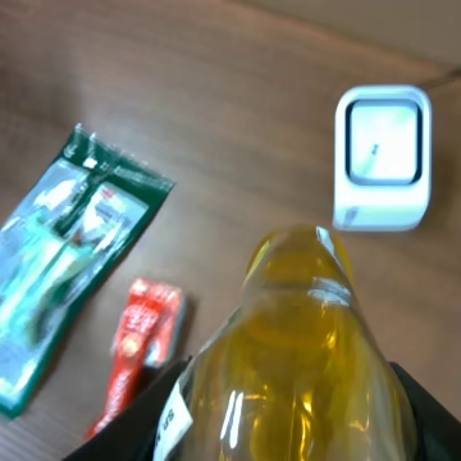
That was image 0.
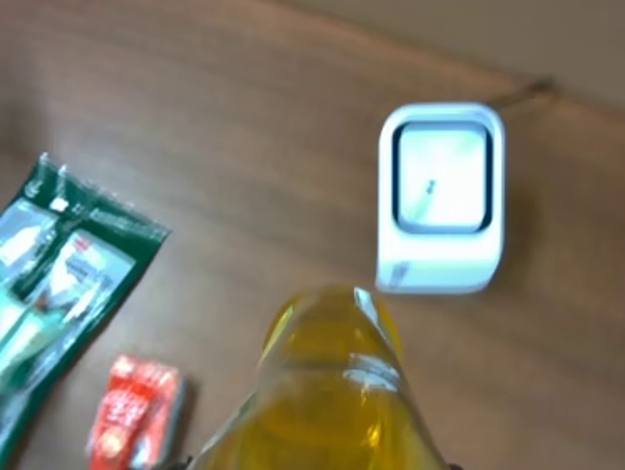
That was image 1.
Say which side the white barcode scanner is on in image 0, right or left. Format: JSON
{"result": "right"}
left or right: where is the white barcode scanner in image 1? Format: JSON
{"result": "right"}
